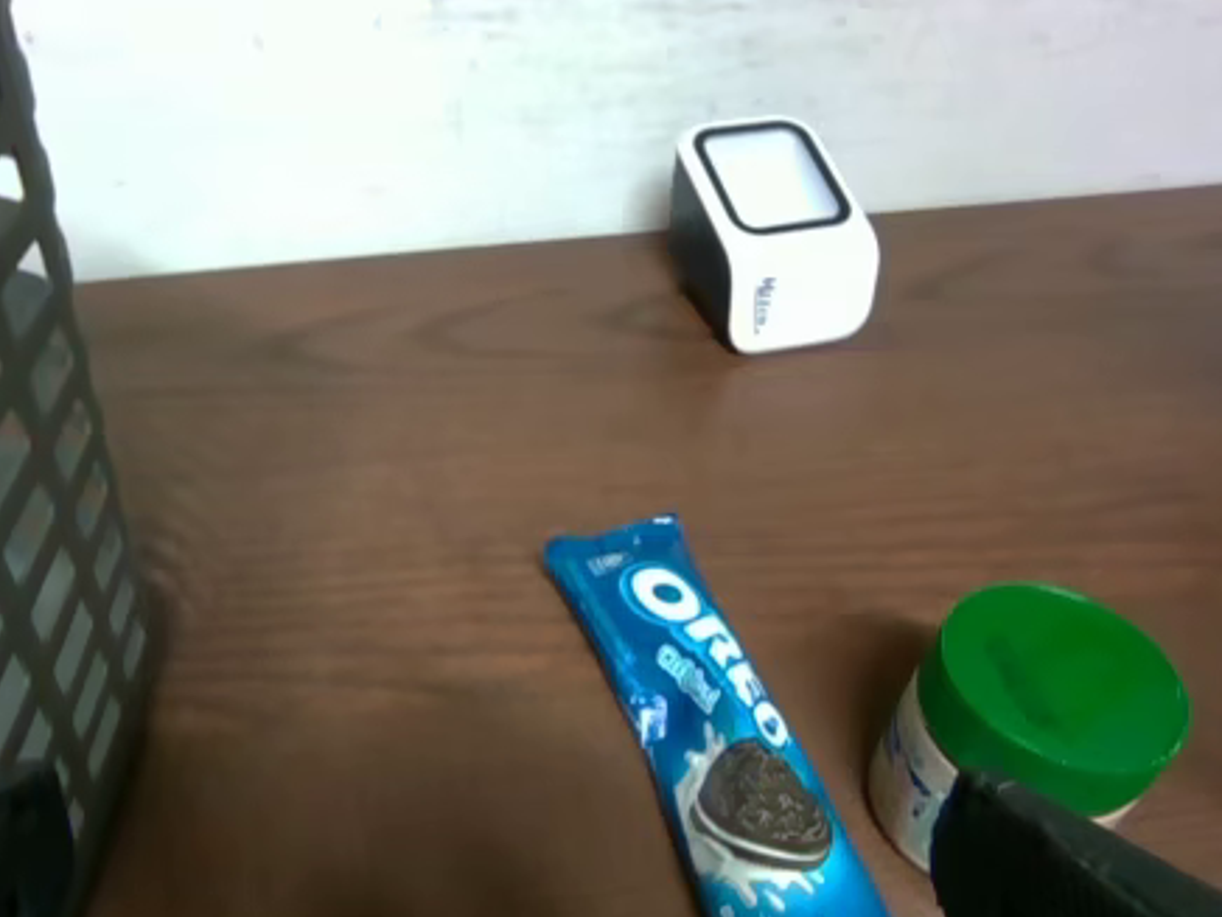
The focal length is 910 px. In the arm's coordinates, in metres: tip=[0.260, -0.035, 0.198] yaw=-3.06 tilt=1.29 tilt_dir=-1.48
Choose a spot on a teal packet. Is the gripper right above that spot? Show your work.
Teal packet: at (788, 898)
Where the gripper would land: below the picture
Offset right in the picture ≈ 0.087 m
Offset up in the picture ≈ 0.071 m
Picture right, in the arm's axes = (cos(yaw), sin(yaw)) = (cos(-3.06), sin(-3.06)) = (-0.997, -0.082)
Picture up, in the arm's axes = (-sin(yaw), cos(yaw)) = (0.082, -0.997)
Move = offset right × picture right + offset up × picture up = 0.087 × (-0.997, -0.082) + 0.071 × (0.082, -0.997) = (-0.081, -0.078) m
Target = tip + move = (0.260, -0.035) + (-0.081, -0.078) = (0.179, -0.113) m
Length of the move = √((-0.081)² + (-0.078)²) = 0.112 m
Lined up (within 0.02 m)? 0.112 ≥ 0.02, so no
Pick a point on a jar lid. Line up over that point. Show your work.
Jar lid: at (1052, 691)
Where the gripper would land: below the picture
Offset right in the picture ≈ 0.156 m
Offset up in the picture ≈ 0.104 m
Picture right, in the arm's axes = (cos(yaw), sin(yaw)) = (cos(-3.06), sin(-3.06)) = (-0.997, -0.082)
Picture up, in the arm's axes = (-sin(yaw), cos(yaw)) = (0.082, -0.997)
Move = offset right × picture right + offset up × picture up = 0.156 × (-0.997, -0.082) + 0.104 × (0.082, -0.997) = (-0.147, -0.116) m
Target = tip + move = (0.260, -0.035) + (-0.147, -0.116) = (0.113, -0.151) m
Length of the move = √((-0.147)² + (-0.116)²) = 0.187 m
Already lined up (within 0.02 m)? 0.187 ≥ 0.02, so no
